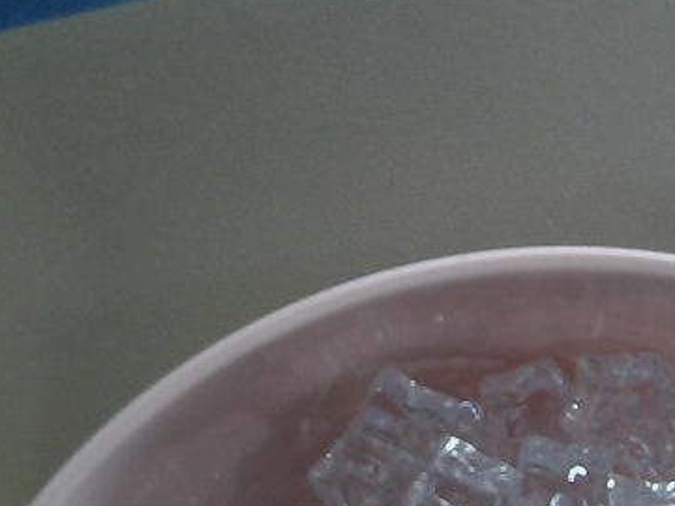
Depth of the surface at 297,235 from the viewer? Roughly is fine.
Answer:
23 cm
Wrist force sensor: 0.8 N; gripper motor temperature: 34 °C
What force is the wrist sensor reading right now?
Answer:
The wrist force sensor reads 0.8 N.
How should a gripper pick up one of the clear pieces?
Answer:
Close on it gently but firmly, as its surface looks smooth and could slip.
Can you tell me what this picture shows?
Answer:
It shows part of a pink bowl holding clear, ice-like chunks, on a plain greyish surface with a bit of blue in the top left corner.
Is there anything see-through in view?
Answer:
Yes, there are clear, shiny chunks in view.
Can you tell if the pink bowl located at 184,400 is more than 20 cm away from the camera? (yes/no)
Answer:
No
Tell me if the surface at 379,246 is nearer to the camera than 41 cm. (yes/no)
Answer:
Yes
